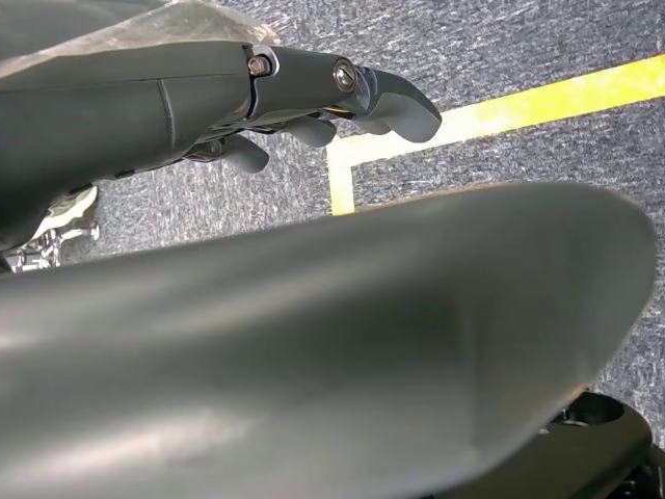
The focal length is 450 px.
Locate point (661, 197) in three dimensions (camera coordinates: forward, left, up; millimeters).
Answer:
(484, -349, 56)

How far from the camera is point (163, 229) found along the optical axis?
996 millimetres

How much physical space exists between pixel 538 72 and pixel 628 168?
0.153 m

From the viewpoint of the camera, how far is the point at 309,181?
2.470 feet

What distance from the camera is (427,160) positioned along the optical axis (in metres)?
0.631

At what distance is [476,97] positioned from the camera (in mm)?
587

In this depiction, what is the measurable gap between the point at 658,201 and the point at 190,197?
79.1 centimetres

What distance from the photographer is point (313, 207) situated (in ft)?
2.459

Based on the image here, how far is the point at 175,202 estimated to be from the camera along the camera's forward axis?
3.179 feet

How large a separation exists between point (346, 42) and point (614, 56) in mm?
365

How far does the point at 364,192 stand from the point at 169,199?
499mm

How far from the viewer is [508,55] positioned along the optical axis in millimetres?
561

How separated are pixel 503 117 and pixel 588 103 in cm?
9.3

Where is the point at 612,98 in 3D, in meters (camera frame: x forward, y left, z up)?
(0.503, -0.309, 0.167)

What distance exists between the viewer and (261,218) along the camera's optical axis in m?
0.821

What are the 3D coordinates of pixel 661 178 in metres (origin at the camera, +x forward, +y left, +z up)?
(0.483, -0.348, 0.075)

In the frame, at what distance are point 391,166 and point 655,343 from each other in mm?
386

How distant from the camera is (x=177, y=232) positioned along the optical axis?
970 mm
